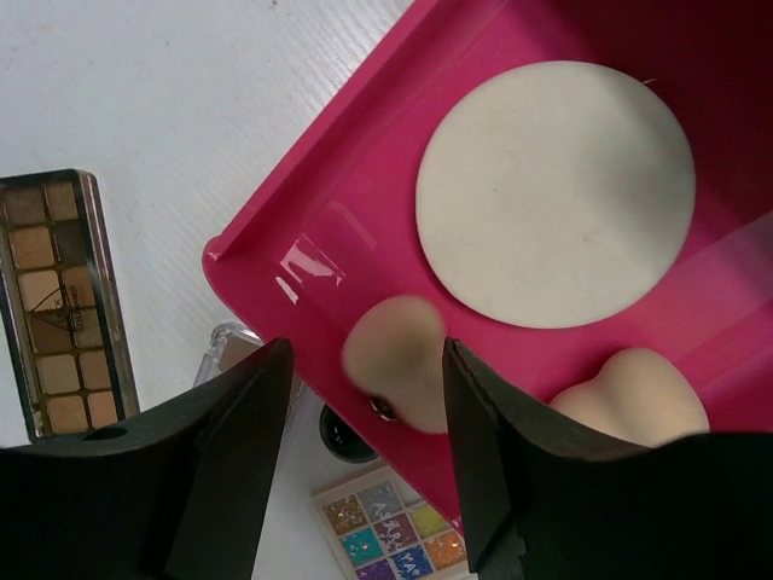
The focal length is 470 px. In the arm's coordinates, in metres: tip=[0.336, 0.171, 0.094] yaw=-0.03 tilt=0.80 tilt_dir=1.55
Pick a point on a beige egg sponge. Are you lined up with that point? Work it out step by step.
Beige egg sponge: pixel (397, 360)
Where the gripper would land if lowered vertically: (368, 342)
Gap right in the picture ≈ 0.010 m
Gap up in the picture ≈ -0.006 m
Picture right, in the arm's axes = (cos(yaw), sin(yaw)) = (cos(-0.03), sin(-0.03)) = (1.000, -0.030)
Picture up, in the arm's axes = (-sin(yaw), cos(yaw)) = (0.030, 1.000)
Move = gap right * picture right + gap up * picture up = 0.010 * (1.000, -0.030) + (-0.006) * (0.030, 1.000) = (0.010, -0.006) m
New position = tip + move = (0.336, 0.171) + (0.010, -0.006) = (0.346, 0.165) m
Distance to move = sqrt(0.010^2 + (-0.006)^2) = 0.012 m
Lined up (within 0.02 m)? 0.012 < 0.02, so yes
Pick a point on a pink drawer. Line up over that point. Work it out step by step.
Pink drawer: pixel (303, 231)
Where the gripper would land if lowered vertically: (368, 342)
Gap right in the picture ≈ -0.026 m
Gap up in the picture ≈ 0.039 m
Picture right, in the arm's axes = (cos(yaw), sin(yaw)) = (cos(-0.03), sin(-0.03)) = (1.000, -0.030)
Picture up, in the arm's axes = (-sin(yaw), cos(yaw)) = (0.030, 1.000)
Move = gap right * picture right + gap up * picture up = -0.026 * (1.000, -0.030) + 0.039 * (0.030, 1.000) = (-0.025, 0.040) m
New position = tip + move = (0.336, 0.171) + (-0.025, 0.040) = (0.311, 0.211) m
Distance to move = sqrt((-0.025)^2 + 0.040^2) = 0.047 m
Lined up to begin with (within 0.02 m)? 0.047 >= 0.02, so no
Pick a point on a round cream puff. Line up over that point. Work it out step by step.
Round cream puff: pixel (556, 195)
Where the gripper would land if lowered vertically: (368, 342)
Gap right in the picture ≈ 0.061 m
Gap up in the picture ≈ 0.050 m
Picture right, in the arm's axes = (cos(yaw), sin(yaw)) = (cos(-0.03), sin(-0.03)) = (1.000, -0.030)
Picture up, in the arm's axes = (-sin(yaw), cos(yaw)) = (0.030, 1.000)
Move = gap right * picture right + gap up * picture up = 0.061 * (1.000, -0.030) + 0.050 * (0.030, 1.000) = (0.062, 0.048) m
New position = tip + move = (0.336, 0.171) + (0.062, 0.048) = (0.398, 0.219) m
Distance to move = sqrt(0.062^2 + 0.048^2) = 0.078 m
Lined up to begin with (within 0.02 m)? 0.078 >= 0.02, so no
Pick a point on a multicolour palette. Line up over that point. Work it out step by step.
Multicolour palette: pixel (387, 532)
Where the gripper would land if lowered vertically: (368, 342)
Gap right in the picture ≈ 0.007 m
Gap up in the picture ≈ -0.110 m
Picture right, in the arm's axes = (cos(yaw), sin(yaw)) = (cos(-0.03), sin(-0.03)) = (1.000, -0.030)
Picture up, in the arm's axes = (-sin(yaw), cos(yaw)) = (0.030, 1.000)
Move = gap right * picture right + gap up * picture up = 0.007 * (1.000, -0.030) + (-0.110) * (0.030, 1.000) = (0.004, -0.110) m
New position = tip + move = (0.336, 0.171) + (0.004, -0.110) = (0.340, 0.061) m
Distance to move = sqrt(0.004^2 + (-0.110)^2) = 0.110 m
Lined up to begin with (within 0.02 m)? 0.110 >= 0.02, so no
